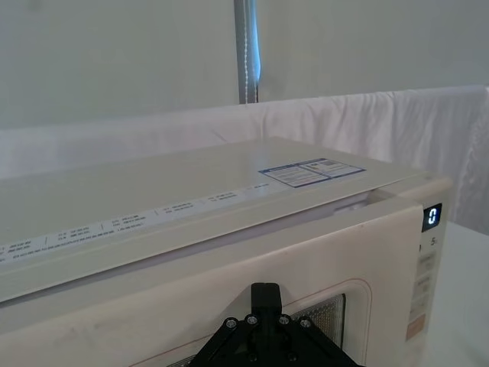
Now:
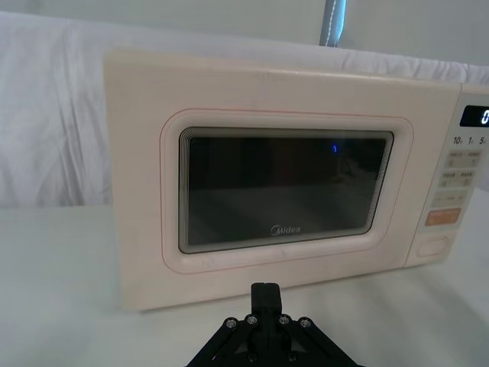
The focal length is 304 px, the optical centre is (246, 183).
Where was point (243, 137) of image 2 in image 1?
out of view
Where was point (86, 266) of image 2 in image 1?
out of view
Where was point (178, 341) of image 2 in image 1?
out of view
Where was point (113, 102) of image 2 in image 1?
out of view
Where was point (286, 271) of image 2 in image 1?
out of view
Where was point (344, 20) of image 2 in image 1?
[260, 59]
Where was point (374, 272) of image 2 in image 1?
out of view
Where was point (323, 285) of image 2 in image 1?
out of view
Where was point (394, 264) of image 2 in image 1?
out of view
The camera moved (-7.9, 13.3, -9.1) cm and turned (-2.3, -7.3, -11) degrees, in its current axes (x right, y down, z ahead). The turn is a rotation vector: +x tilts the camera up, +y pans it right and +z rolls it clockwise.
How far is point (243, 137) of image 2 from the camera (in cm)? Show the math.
Same point in image 1: out of view, so can't triangulate
Depth ≈ 26.7 cm
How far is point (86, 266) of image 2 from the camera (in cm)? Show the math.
Same point in image 1: out of view, so can't triangulate
Depth ≈ 38.2 cm
